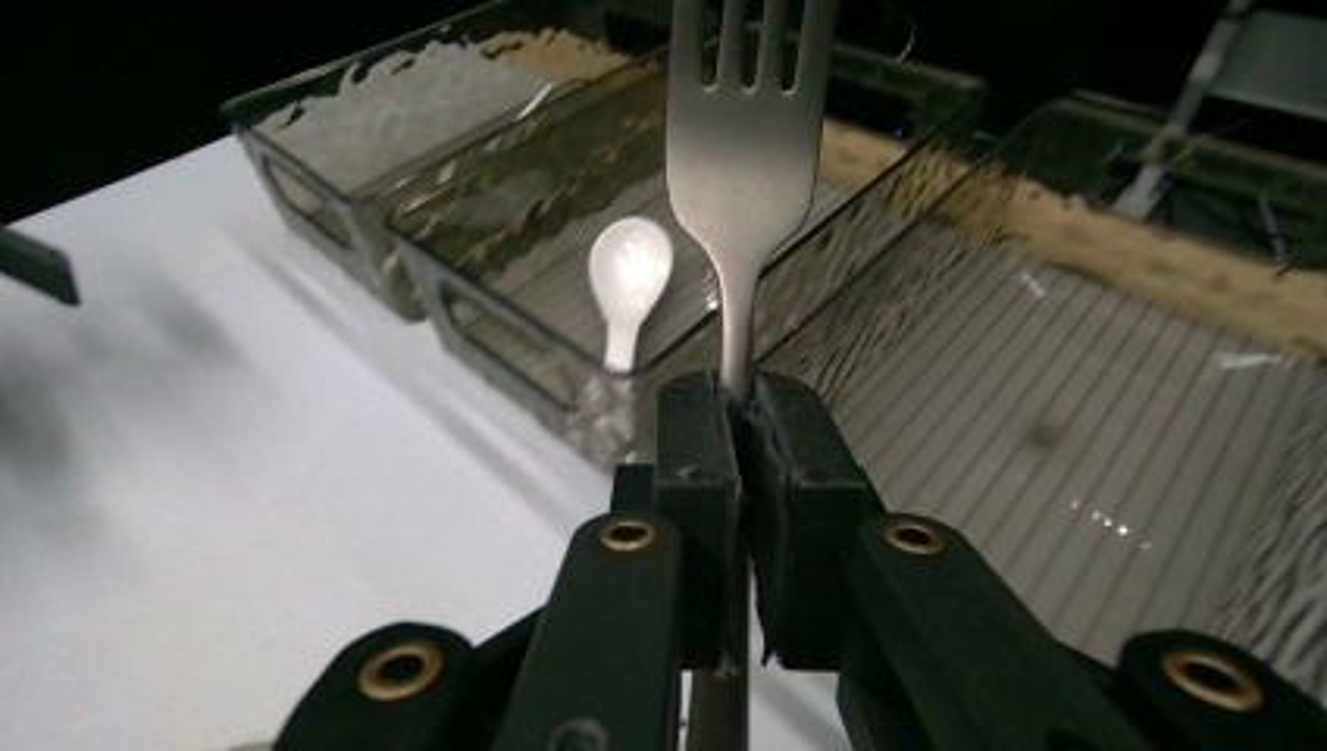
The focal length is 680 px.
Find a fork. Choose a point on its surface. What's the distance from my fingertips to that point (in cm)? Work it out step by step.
Where the fingertips would meet: pixel (716, 415), depth ≈ 11.2 cm
Fork: pixel (746, 142), depth ≈ 10.2 cm
Forward = object depth - fingertip depth = 10.2 - 11.2 = -1.0 cm
Right of the fingertips ≈ 0.4 cm
Down from the fingertips ≈ -4.2 cm
Distance = √(forward² + right² + down²) = √((-1.0)² + 0.4² + (-4.2)²) = 4.3 cm
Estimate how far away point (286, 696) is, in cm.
23.5
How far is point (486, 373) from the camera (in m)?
0.32
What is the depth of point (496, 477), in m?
0.29
